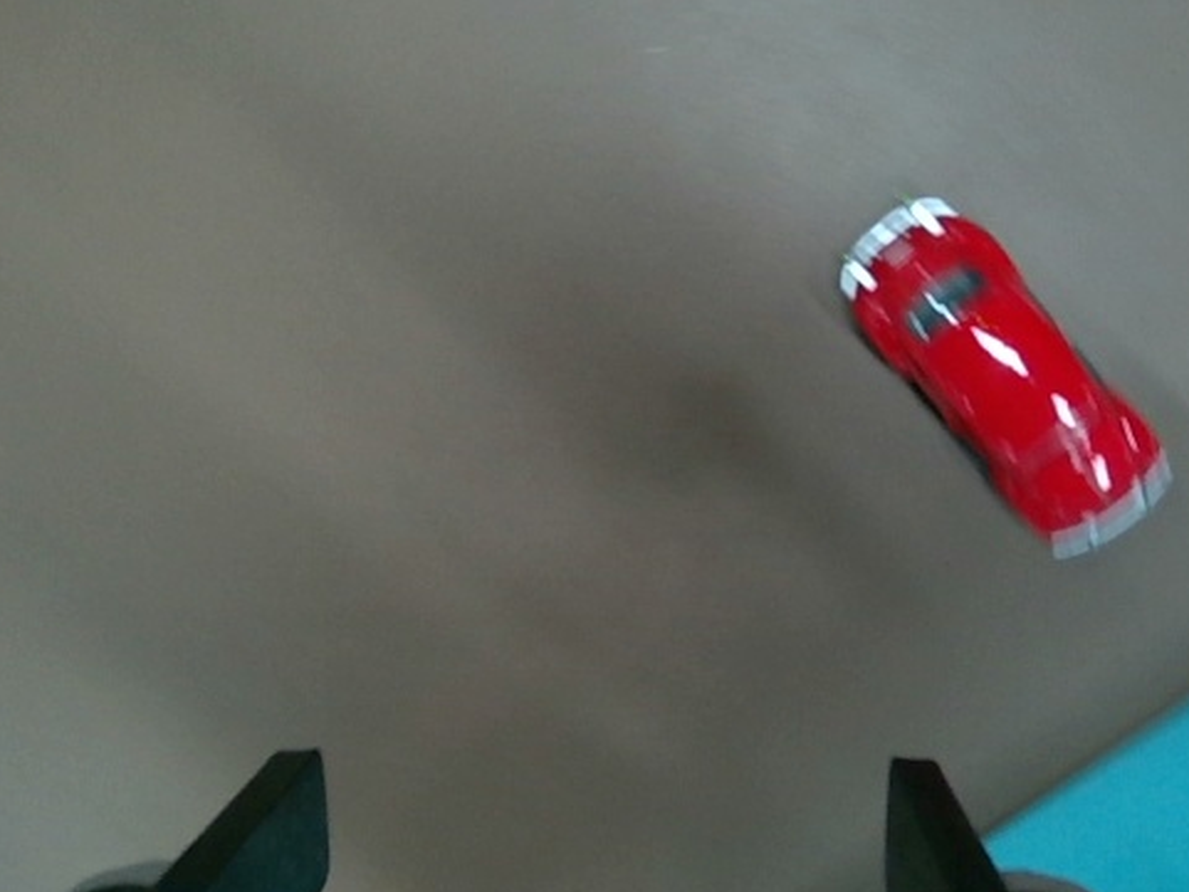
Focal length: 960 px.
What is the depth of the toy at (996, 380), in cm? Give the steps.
True size ≈ 4.0 cm
Edges: (948, 423), (1058, 327)
Size in the image = sqrt((1058 - 948)^2 + (423 - 327)^2) = 146 px
Depth = focal length * true size / size in the image = 960 * 4.0 / 146 = 26.3 cm
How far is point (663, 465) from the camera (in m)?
0.314
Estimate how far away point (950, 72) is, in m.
0.277
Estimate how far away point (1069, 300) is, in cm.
29.1
